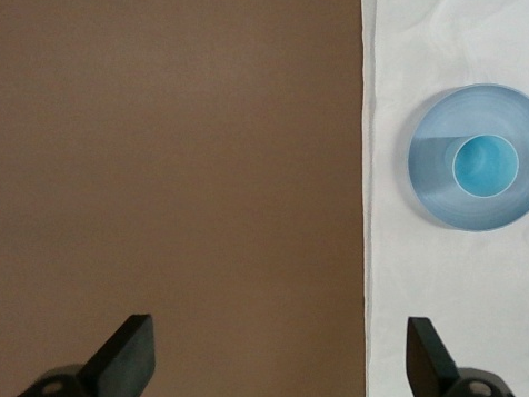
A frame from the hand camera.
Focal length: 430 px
which is smaller irl, the plate at 437,187 or the cup
the cup
Keeping the camera still, which direction would the cup have to move to be centred left-to-right in the image? Answer left or right.
left
What camera-frame translation would place the plate at 437,187 exactly where the cup at 487,164 is (left/right, up/down, forward/back)? Report lengths in cm.
6.6 centimeters right, then 3.2 centimeters up, then 0.9 centimeters back
